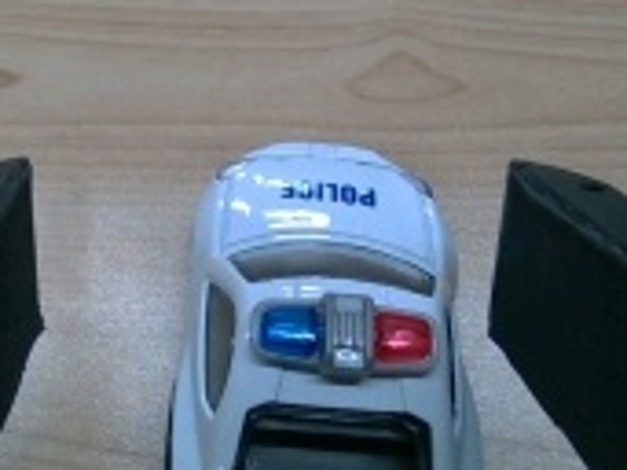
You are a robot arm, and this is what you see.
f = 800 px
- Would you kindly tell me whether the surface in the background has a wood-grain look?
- Yes, it does.
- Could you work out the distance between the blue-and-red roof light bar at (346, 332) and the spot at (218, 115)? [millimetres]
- about 64 mm
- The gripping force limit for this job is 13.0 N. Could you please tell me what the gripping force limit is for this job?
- 13.0 N
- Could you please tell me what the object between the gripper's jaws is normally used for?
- Playing, as a toy
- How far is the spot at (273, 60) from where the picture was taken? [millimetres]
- about 152 mm
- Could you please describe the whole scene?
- A white toy police car with a blue and red light bar on its roof sits on a light wood-grain surface. Two dark gripper jaws are visible at the left and right edges, one on each side of the car.
